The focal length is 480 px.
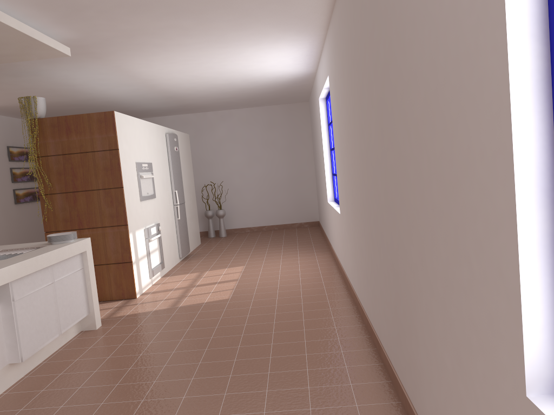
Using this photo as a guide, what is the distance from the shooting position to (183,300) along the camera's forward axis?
487 centimetres

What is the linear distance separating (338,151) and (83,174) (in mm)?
2674

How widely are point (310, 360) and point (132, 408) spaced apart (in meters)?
1.11

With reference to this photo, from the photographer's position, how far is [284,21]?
413 centimetres

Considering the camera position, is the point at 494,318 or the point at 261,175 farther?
the point at 261,175

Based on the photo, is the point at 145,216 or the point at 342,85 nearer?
the point at 342,85

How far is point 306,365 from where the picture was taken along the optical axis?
9.91 ft

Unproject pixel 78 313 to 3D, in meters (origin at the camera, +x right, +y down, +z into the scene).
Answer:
(-1.63, 0.87, 3.95)

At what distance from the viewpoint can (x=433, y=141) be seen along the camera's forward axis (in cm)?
154

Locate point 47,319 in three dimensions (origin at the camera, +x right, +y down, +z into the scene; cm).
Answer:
(-166, 81, 346)

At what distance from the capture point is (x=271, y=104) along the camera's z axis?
9425mm

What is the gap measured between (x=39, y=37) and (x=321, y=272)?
365cm

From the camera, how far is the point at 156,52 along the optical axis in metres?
4.73

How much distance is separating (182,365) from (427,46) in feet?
8.41

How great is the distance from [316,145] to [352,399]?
6.00m

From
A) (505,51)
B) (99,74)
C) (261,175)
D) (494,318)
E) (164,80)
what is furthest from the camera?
(261,175)

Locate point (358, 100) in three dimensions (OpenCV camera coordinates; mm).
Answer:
(515, -675, 3014)

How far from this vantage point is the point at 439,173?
59.4 inches

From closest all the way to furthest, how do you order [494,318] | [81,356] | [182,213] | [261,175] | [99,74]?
[494,318], [81,356], [99,74], [182,213], [261,175]

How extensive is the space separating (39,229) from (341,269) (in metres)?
5.82

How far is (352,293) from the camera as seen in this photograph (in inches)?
173

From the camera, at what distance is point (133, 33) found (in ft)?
13.4

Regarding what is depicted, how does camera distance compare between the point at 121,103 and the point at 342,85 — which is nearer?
the point at 342,85
